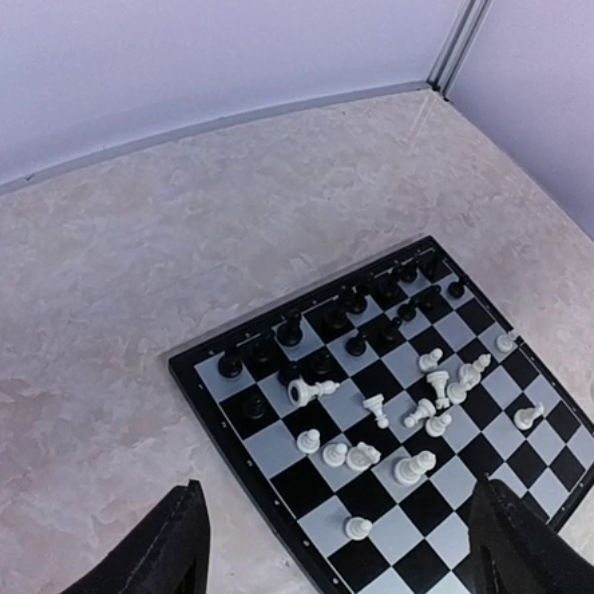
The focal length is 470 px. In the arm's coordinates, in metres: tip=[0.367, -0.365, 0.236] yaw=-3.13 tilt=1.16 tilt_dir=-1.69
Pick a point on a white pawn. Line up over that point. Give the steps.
White pawn: at (427, 363)
Where the gripper would land: (245, 566)
Gap right in the picture ≈ 0.131 m
Gap up in the picture ≈ 0.155 m
Picture right, in the arm's axes = (cos(yaw), sin(yaw)) = (cos(-3.13), sin(-3.13)) = (-1.000, -0.012)
Picture up, in the arm's axes = (-sin(yaw), cos(yaw)) = (0.012, -1.000)
Move = gap right × picture right + gap up × picture up = 0.131 × (-1.000, -0.012) + 0.155 × (0.012, -1.000) = (-0.129, -0.157) m
Goal = tip + move = (0.367, -0.365) + (-0.129, -0.157) = (0.238, -0.522) m
Length of the move = √((-0.129)² + (-0.157)²) = 0.203 m
Lined up before moving (within 0.02 m)? 0.203 ≥ 0.02, so no
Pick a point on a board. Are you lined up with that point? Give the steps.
Board: at (551, 463)
Where the gripper would land: (245, 566)
Gap right in the picture ≈ 0.245 m
Gap up in the picture ≈ 0.072 m
Picture right, in the arm's axes = (cos(yaw), sin(yaw)) = (cos(-3.13), sin(-3.13)) = (-1.000, -0.012)
Picture up, in the arm's axes = (-sin(yaw), cos(yaw)) = (0.012, -1.000)
Move = gap right × picture right + gap up × picture up = 0.245 × (-1.000, -0.012) + 0.072 × (0.012, -1.000) = (-0.244, -0.075) m
Goal = tip + move = (0.367, -0.365) + (-0.244, -0.075) = (0.123, -0.440) m
Length of the move = √((-0.244)² + (-0.075)²) = 0.255 m
Lined up (within 0.02 m)? 0.255 ≥ 0.02, so no
